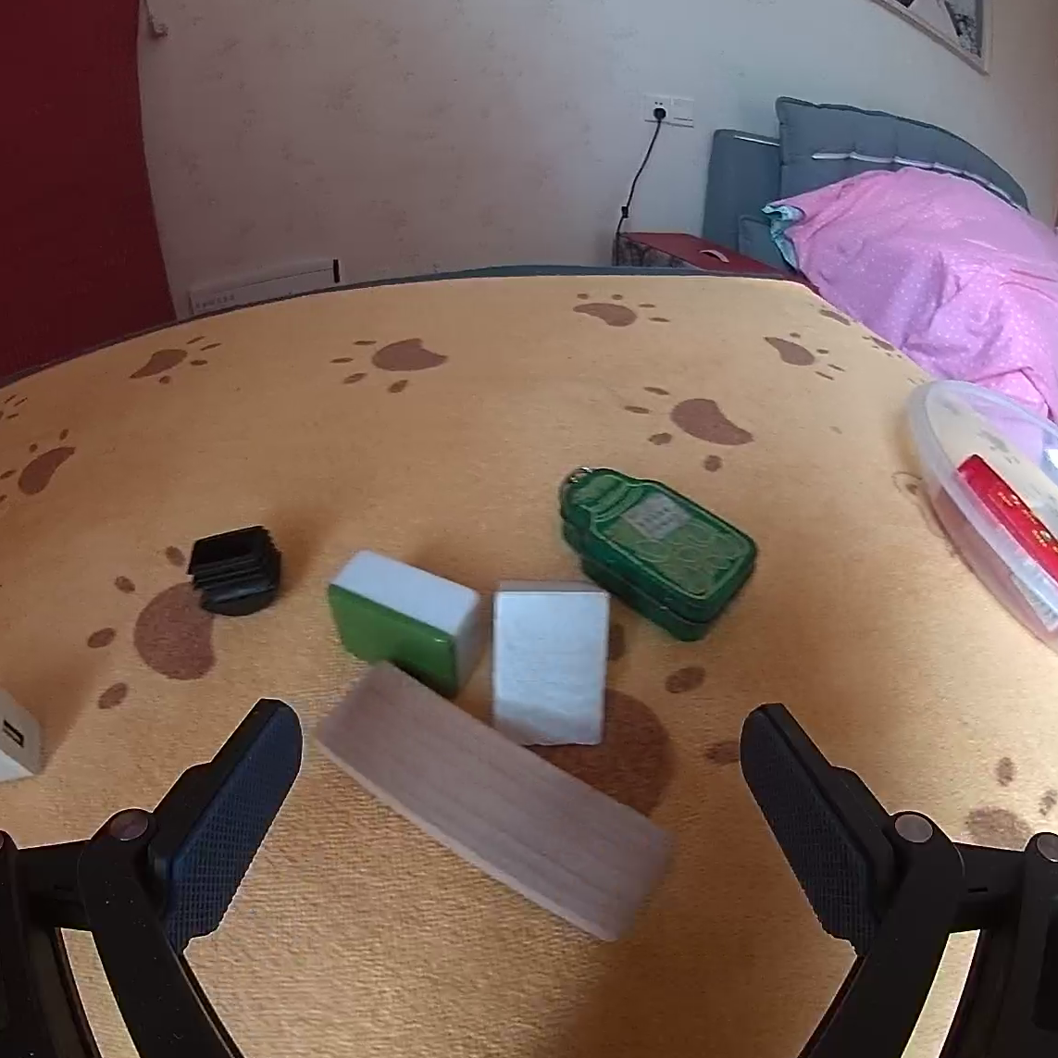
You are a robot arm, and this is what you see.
For a two-finger grasp, how wide is the white block at (549, 657)? Use cm. 3.1 cm
Compare the depth of the pale wooden block at (499, 805) and the green-and-white tile; which is closer to the camera? the pale wooden block
For this image, determine the depth of the white block at (549, 657). Use cm. 14.8 cm
Can you tell me whether the bench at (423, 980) or the green bottle-shaped tin is closer to the camera? the bench
